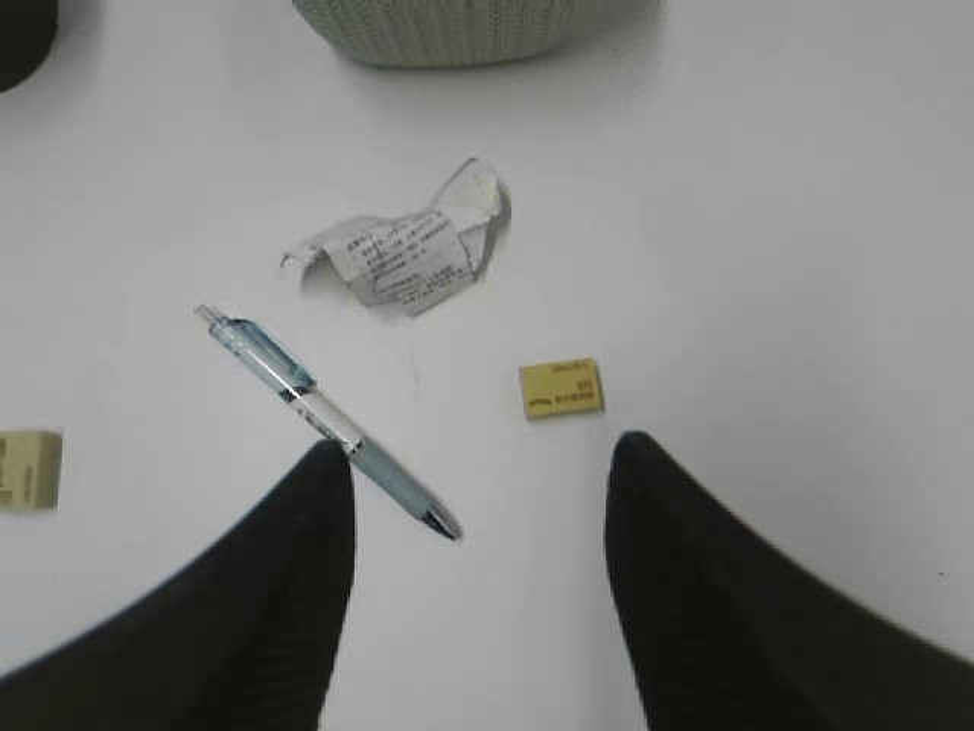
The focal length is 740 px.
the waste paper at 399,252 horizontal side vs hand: left
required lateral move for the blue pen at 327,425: left
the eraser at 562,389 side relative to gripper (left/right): right
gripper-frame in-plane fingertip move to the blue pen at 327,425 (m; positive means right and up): [-0.061, -0.088]
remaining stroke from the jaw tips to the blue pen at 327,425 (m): 0.169
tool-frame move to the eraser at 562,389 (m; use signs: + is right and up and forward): [0.036, -0.073, 0.171]
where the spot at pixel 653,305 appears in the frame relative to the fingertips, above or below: above
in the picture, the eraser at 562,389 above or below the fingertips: above
